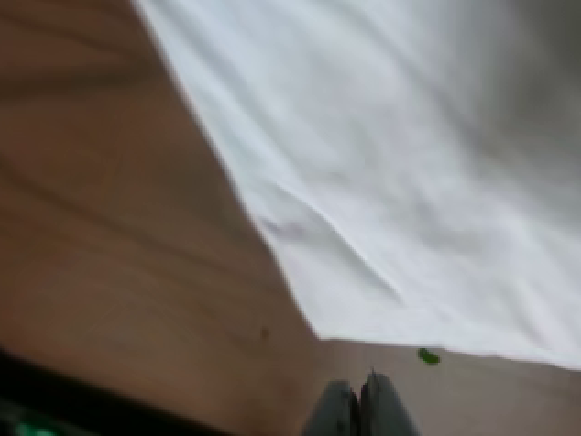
From the camera, how far is the spot at (151, 81)?
[a] 524 millimetres
[b] 167 millimetres
[c] 244 millimetres
[d] 358 millimetres
[b] 167 millimetres
I'd like the distance from the camera to the spot at (528, 202).
[a] 95 millimetres
[b] 209 millimetres
[c] 141 millimetres
[c] 141 millimetres
how far away is the spot at (132, 125) from the camera in this shot
[a] 350 millimetres
[b] 93 millimetres
[c] 48 millimetres
[d] 181 millimetres
[d] 181 millimetres
Need depth of the spot at (57, 327) from the camera.
[a] 146 millimetres
[b] 291 millimetres
[b] 291 millimetres
Tell me how far into the scene the spot at (43, 130) sits, measured from the camera.
[a] 487 millimetres
[b] 128 millimetres
[c] 312 millimetres
[d] 200 millimetres
[d] 200 millimetres
Estimate how far from the lens the spot at (180, 273) is.
[a] 370 millimetres
[b] 221 millimetres
[c] 132 millimetres
[d] 79 millimetres
[b] 221 millimetres
Range to the spot at (156, 369)?
[a] 395 millimetres
[b] 278 millimetres
[b] 278 millimetres
